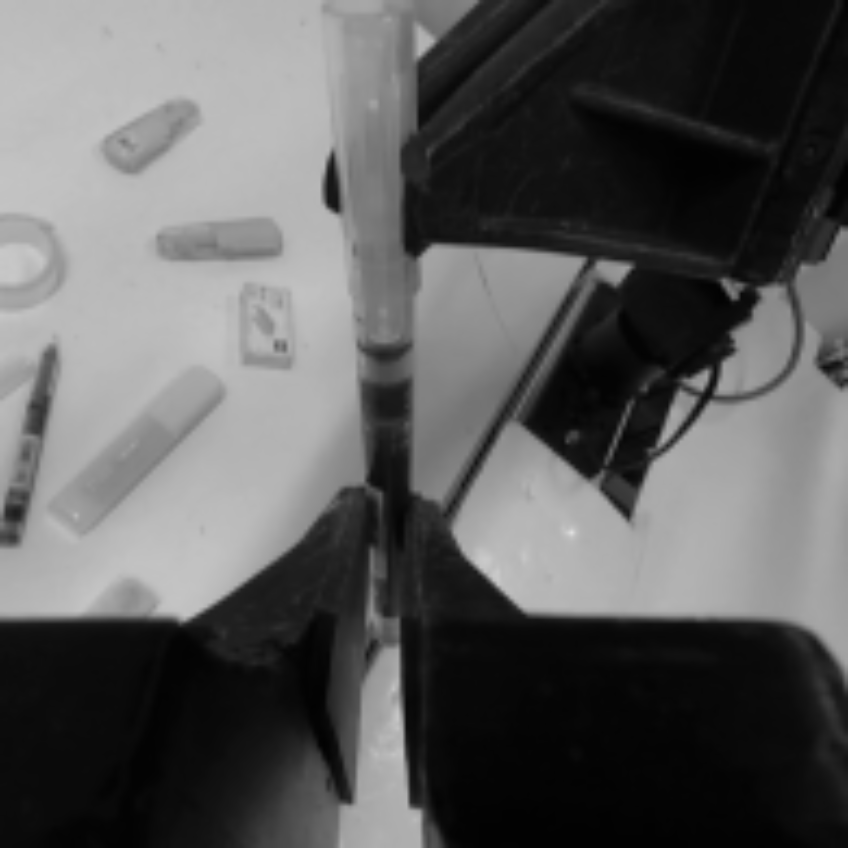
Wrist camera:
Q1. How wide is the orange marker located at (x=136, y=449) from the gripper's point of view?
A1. From the image, the width of the orange marker located at (x=136, y=449) is estimated at 1.0 in.

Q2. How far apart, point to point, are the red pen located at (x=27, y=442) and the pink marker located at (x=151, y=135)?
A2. The red pen located at (x=27, y=442) and the pink marker located at (x=151, y=135) sit about 9.3 in from each other.

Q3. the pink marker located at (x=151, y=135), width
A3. To fit around the pink marker located at (x=151, y=135), the fingers should spread 1.1 in.

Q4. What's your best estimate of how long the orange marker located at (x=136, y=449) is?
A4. End to end, the orange marker located at (x=136, y=449) spans about 4.6 in.

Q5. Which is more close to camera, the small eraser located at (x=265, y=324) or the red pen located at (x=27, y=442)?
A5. Between the small eraser located at (x=265, y=324) and the red pen located at (x=27, y=442), the one more in the foreground is the red pen.

